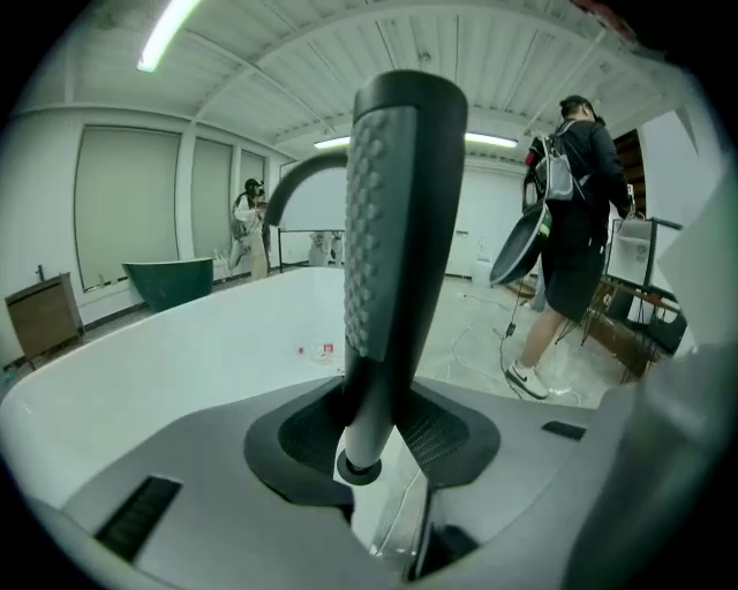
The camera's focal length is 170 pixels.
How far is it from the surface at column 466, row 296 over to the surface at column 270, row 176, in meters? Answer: Roughly 5.318 meters
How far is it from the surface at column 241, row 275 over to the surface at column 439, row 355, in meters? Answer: Roughly 4.060 meters
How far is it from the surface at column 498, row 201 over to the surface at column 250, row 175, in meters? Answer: Roughly 6.088 meters
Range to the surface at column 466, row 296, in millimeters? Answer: Roughly 3206 millimeters
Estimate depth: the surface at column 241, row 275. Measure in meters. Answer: Roughly 3.339 meters
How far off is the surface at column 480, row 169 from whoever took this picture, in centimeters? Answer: Roughly 339.7 centimeters
